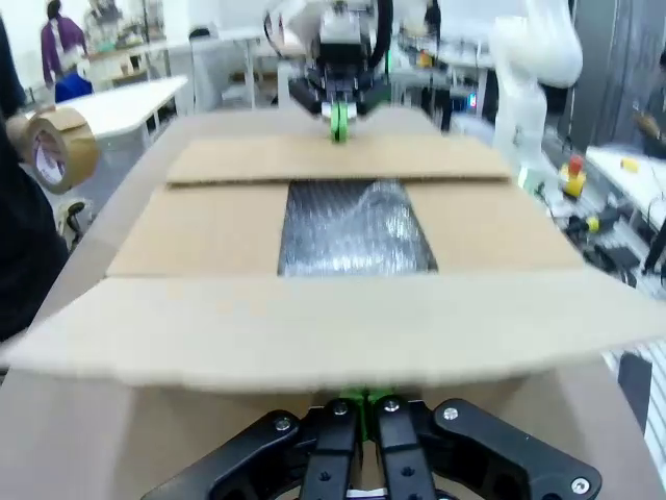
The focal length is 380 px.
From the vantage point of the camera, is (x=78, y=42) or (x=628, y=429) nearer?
(x=628, y=429)

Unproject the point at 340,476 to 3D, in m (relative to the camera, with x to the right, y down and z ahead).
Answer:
(0.003, 0.054, 0.080)

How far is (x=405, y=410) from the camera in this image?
0.101 m

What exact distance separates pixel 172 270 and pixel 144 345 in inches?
3.43

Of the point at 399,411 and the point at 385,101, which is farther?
the point at 385,101

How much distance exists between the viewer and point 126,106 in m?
1.030

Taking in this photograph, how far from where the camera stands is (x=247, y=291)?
0.698 feet

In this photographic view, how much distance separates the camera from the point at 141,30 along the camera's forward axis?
3.027m

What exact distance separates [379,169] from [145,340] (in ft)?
0.826

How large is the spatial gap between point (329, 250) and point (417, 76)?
6.722 ft

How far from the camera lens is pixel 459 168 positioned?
0.344 meters

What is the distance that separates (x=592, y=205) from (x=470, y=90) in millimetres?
2330

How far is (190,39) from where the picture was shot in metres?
2.683

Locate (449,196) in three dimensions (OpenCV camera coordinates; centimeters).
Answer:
(10.5, -4.9, 31.5)

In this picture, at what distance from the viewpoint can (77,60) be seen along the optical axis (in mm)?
2917

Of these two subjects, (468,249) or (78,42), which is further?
(78,42)

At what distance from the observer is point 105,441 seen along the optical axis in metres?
0.235

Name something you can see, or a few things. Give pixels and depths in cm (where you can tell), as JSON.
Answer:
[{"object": "tape roll", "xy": [57, 146]}, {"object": "bubble wrap", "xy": [359, 223], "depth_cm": 28.9}]
